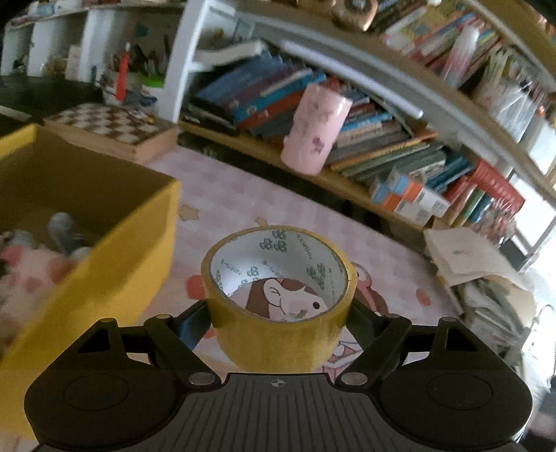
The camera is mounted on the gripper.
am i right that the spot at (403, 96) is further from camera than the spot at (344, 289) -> yes
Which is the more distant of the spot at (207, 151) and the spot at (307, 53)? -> spot at (207, 151)
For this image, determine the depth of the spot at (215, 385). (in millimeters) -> 56
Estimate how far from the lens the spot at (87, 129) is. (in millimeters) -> 333
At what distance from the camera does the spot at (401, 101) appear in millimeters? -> 411
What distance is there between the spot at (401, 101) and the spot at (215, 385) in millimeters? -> 532
